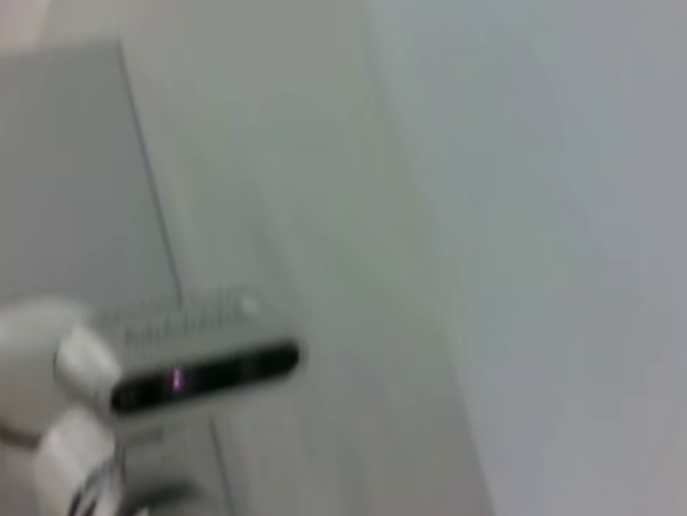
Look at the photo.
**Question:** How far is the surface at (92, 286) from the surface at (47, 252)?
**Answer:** 9.2 cm

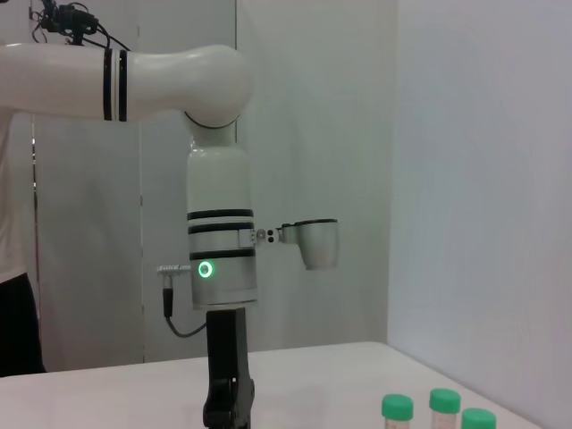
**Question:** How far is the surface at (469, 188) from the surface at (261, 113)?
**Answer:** 90.4 cm

